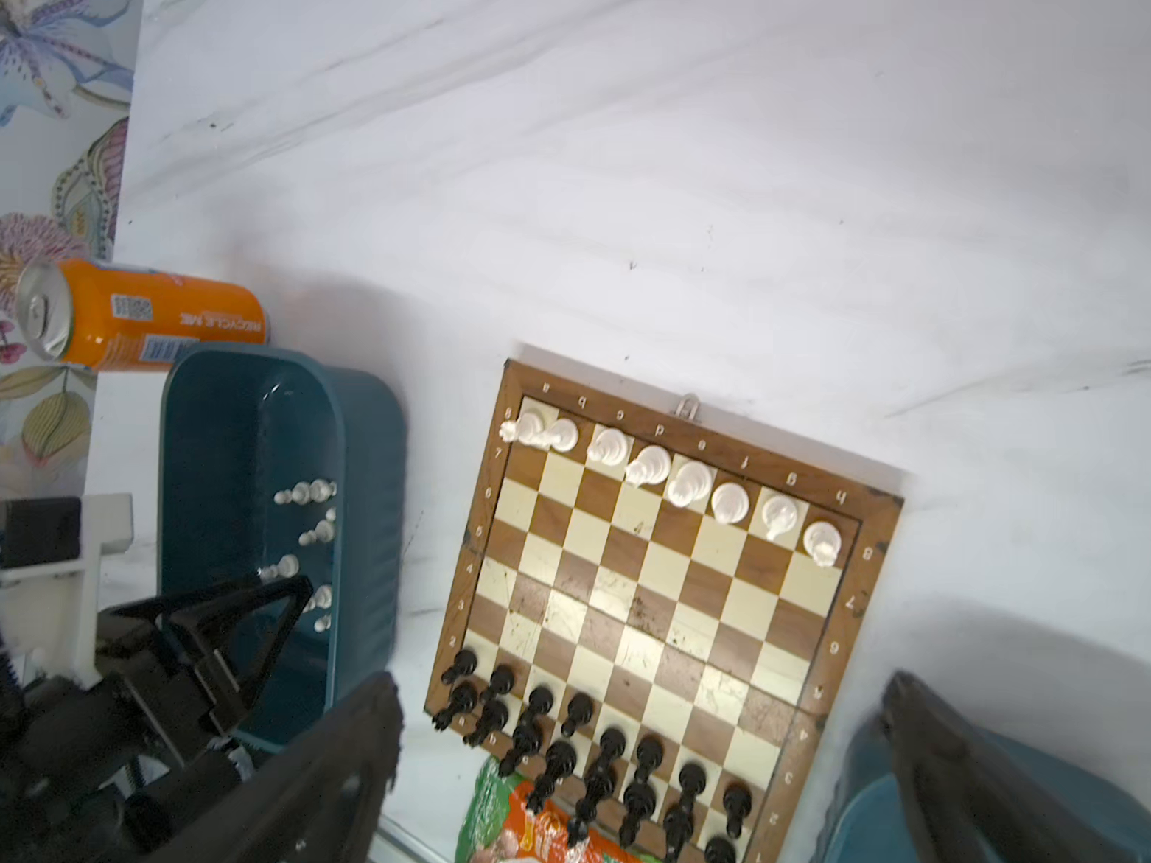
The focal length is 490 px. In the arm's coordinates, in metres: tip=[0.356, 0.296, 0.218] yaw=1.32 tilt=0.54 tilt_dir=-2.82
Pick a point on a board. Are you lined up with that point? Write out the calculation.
Board: at (637, 612)
Spot straight below the gripper: (738, 512)
Offset right in the image ≈ -0.060 m
Offset up in the image ≈ -0.061 m
Image right, in the arm's axes = (cos(yaw), sin(yaw)) = (cos(1.32), sin(1.32)) = (0.248, 0.969)
Image up, in the arm's axes = (-sin(yaw), cos(yaw)) = (-0.969, 0.248)
Move = offset right × image right + offset up × image up = -0.060 × (0.248, 0.969) + (-0.061) × (-0.969, 0.248) = (0.044, -0.073) m
New position = tip + move = (0.356, 0.296) + (0.044, -0.073) = (0.400, 0.223) m
Length of the move = √(0.044² + (-0.073)²) = 0.085 m
Lined up (within 0.02 m)? 0.085 ≥ 0.02, so no
